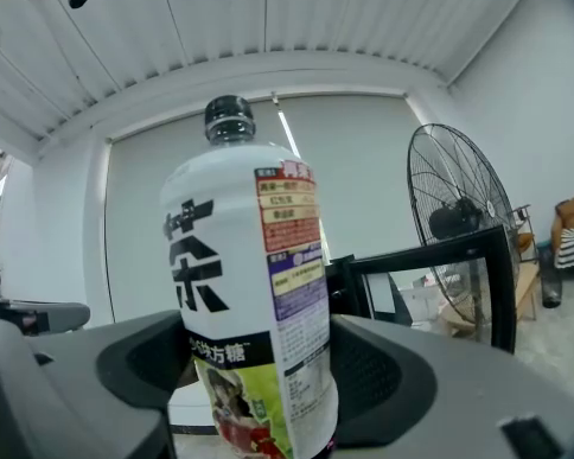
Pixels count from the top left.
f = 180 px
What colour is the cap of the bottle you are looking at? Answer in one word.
Black
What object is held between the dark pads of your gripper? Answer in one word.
Bottle
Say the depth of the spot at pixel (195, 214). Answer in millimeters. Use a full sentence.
From where the picture was taken, the spot at pixel (195, 214) is about 56 mm away.
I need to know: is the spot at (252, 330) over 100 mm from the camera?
No.
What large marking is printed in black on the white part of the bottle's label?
It has the large Chinese character 茶 printed on it.
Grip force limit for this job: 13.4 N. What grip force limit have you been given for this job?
The grip force limit for this job is 13.4 N.
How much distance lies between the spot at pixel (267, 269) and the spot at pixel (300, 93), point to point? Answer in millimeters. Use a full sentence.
Taking depth into account, the spot at pixel (267, 269) and the spot at pixel (300, 93) are 2065 mm apart.
